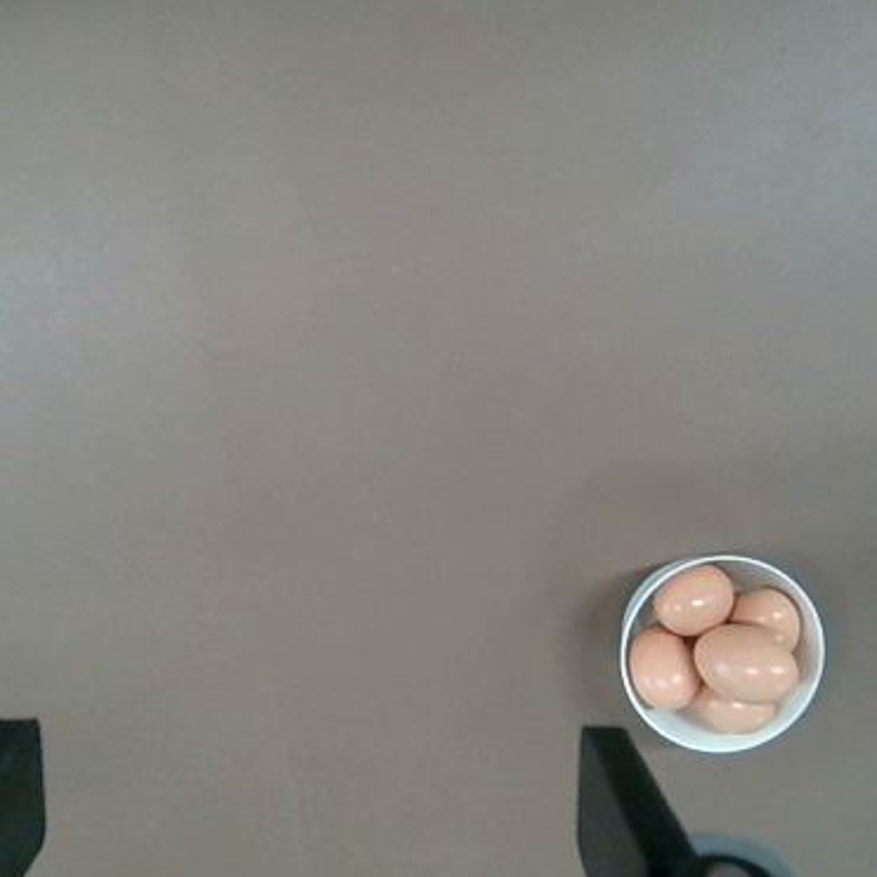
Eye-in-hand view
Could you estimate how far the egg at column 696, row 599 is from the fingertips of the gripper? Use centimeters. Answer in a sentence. Distance from the claw tips to the egg at column 696, row 599 is estimated at 41.0 centimetres.
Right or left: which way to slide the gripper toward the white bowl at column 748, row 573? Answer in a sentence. Relative to my fingers, the white bowl is on my right.
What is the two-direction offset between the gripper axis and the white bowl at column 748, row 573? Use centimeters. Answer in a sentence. To line the gripper up with the white bowl at column 748, row 573 in its own frame, it should move 23.4 centimetres to the right and 7.9 centimetres down.
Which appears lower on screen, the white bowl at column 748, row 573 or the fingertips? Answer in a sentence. The fingertips are lower in the shot.
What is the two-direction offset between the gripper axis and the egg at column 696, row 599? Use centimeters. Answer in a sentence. To center the egg at column 696, row 599 on the tool axis, the gripper moves 19.5 centimetres to the right and 8.8 centimetres down.
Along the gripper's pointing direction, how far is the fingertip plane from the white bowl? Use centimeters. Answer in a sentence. The approach-axis offset between the TCP and the white bowl is 37.0 centimetres.
